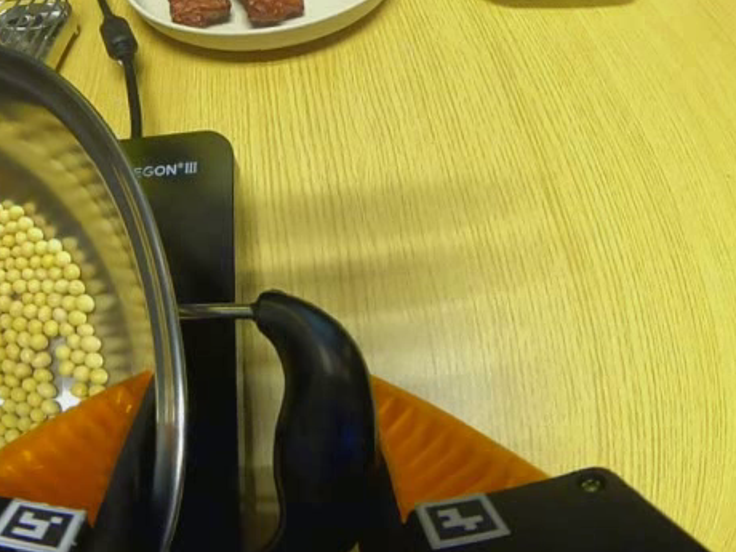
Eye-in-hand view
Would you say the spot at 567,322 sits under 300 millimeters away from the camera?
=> yep
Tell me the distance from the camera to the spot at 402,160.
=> About 267 millimeters from the camera.
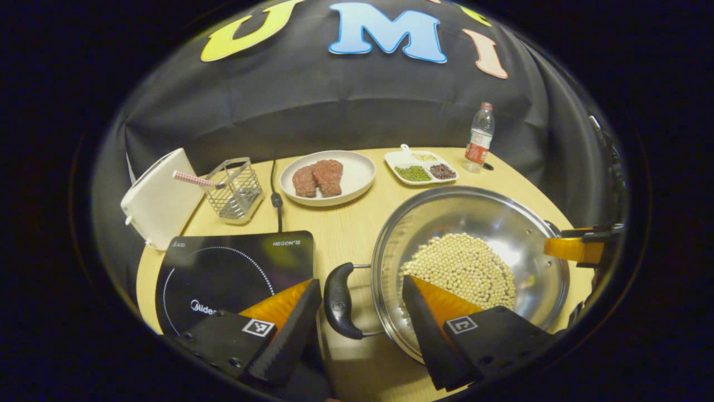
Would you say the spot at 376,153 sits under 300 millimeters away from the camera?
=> nope
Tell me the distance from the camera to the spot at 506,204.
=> About 200 millimeters from the camera.
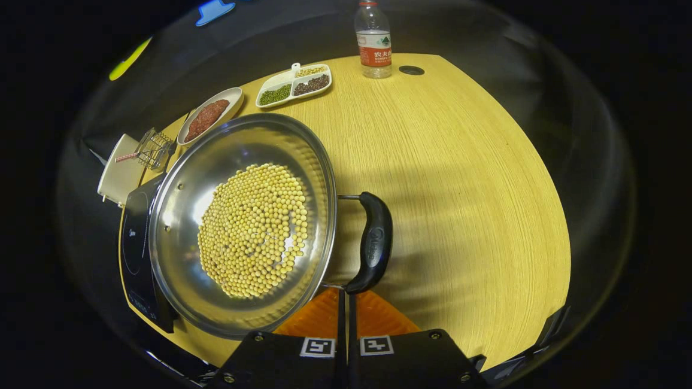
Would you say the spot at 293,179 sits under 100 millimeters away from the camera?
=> nope
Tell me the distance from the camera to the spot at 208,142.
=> About 217 millimeters from the camera.
